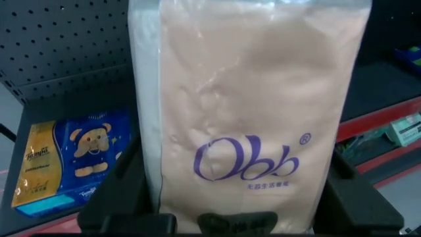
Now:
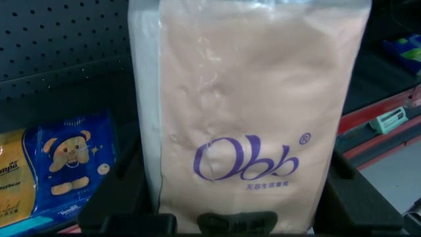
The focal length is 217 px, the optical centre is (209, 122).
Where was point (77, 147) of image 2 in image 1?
[99, 137]
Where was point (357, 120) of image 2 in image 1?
[368, 124]
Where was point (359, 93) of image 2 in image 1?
[369, 99]
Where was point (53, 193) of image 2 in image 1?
[76, 175]
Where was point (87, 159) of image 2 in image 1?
[107, 147]
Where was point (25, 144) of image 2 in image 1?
[55, 133]
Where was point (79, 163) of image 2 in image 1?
[100, 151]
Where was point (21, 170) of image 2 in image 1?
[50, 154]
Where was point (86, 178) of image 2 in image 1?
[105, 164]
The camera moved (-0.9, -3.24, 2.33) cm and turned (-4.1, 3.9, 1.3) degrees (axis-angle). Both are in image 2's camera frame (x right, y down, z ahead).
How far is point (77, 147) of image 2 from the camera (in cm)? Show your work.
Match in image 1: (99, 137)
Lens distortion: small
With the camera's turn undone = (99, 137) rotated by (4.1, -3.9, -1.3) degrees = (80, 124)
Disparity in y = 124 - 147 = -23 px
Pixels from centre = 124 - 122 = 2 px
Depth = (focal length × move down - pixels from centre × move ahead) / disparity = (217 × (-3.24) - 2 × 2.33) / (-23) = (-703.08 - 4.66) / (-23) = -707.74 / (-23) = 30.8 cm
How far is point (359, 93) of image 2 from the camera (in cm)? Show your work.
Match in image 1: (369, 99)
Lens distortion: small
With the camera's turn undone = (369, 99) rotated by (4.1, -3.9, -1.3) degrees = (348, 81)
Disparity in y = 81 - 93 = -12 px
Pixels from centre = 81 - 122 = -41 px
Depth = (focal length × move down - pixels from centre × move ahead) / disparity = (217 × (-3.24) - (-41) × 2.33) / (-12) = (-703.08 - (-95.53)) / (-12) = -607.55 / (-12) = 50.6 cm
